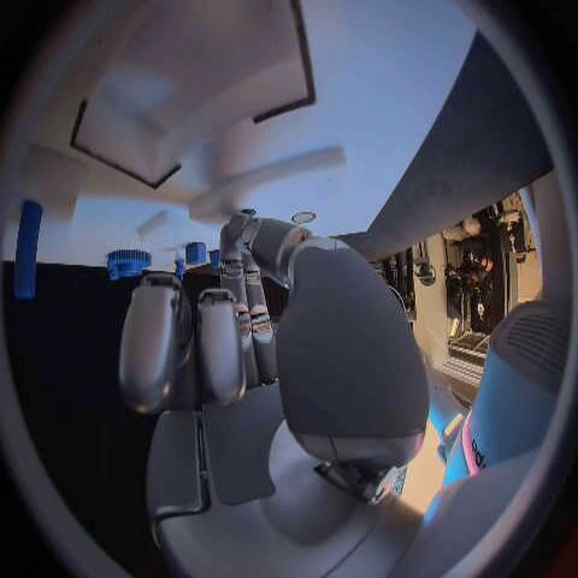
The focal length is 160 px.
What's the z-distance of the surface at (370, 193) from the camera? (Unit: centimeters) A rough figure will do. Number only.
12
I want to know how far the surface at (166, 240) is from the camera. (Unit: centimeters) A rough figure will do. Number only.
15
What's the depth of the surface at (211, 192) in this frame? (Unit: centimeters) A rough figure will do. Number only.
9
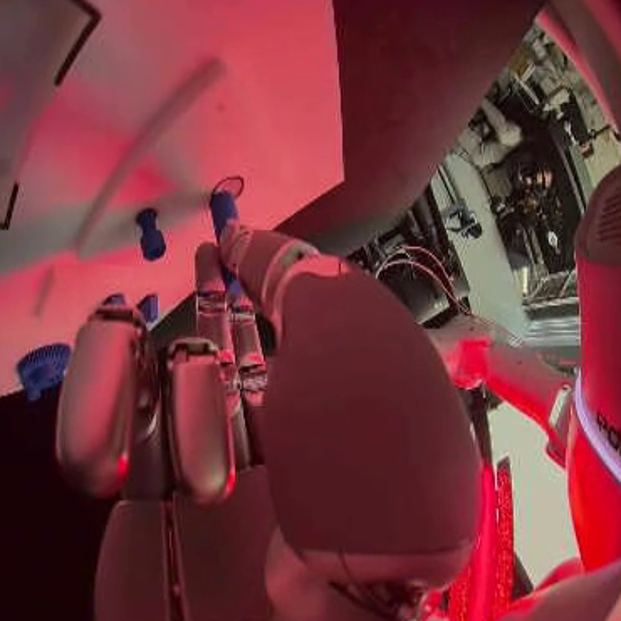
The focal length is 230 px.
What's the z-distance of the surface at (116, 190) from the camera? (Unit: centimeters) A rough figure will do. Number only.
8
I want to know how far the surface at (123, 143) is from the camera. (Unit: centimeters) A rough figure will do. Number only.
6
What's the depth of the surface at (249, 109) in this frame? (Unit: centimeters) A rough figure will do. Number only.
9
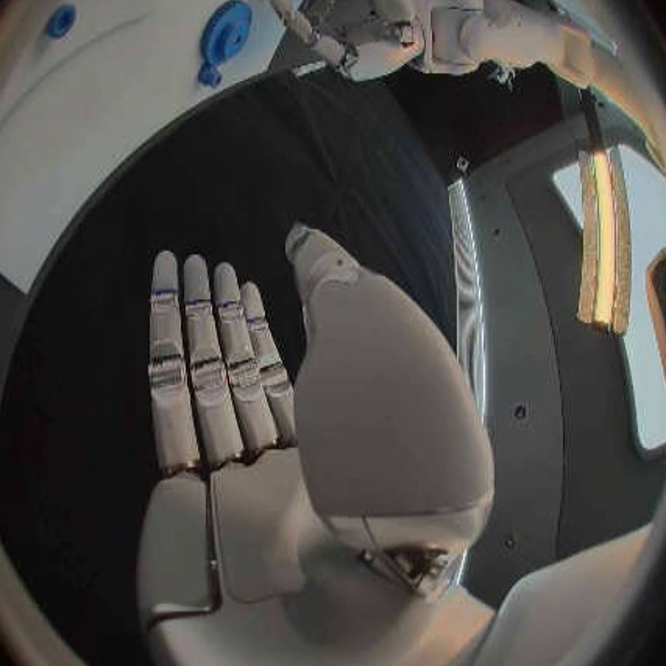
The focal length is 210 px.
What's the z-distance of the surface at (493, 314) from the camera? (Unit: centimeters) A rough figure will do. Number only.
162
I want to know how far the surface at (479, 273) is from the camera. (Unit: centimeters) A rough figure will do. Number only.
184
What's the depth of the surface at (498, 295) in this frame? (Unit: centimeters) A rough figure will do. Number only.
162
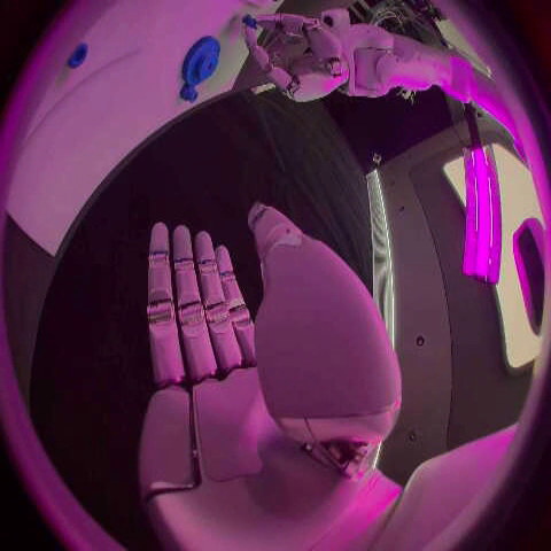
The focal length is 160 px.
What's the z-distance of the surface at (370, 158) from the camera? (Unit: centimeters) A rough figure will do. Number only.
215
I want to know how far the surface at (157, 147) is from the camera. (Unit: centimeters) A rough figure will do. Number only.
16
What's the depth of the surface at (377, 196) in this frame? (Unit: centimeters) A rough figure will do. Number only.
208
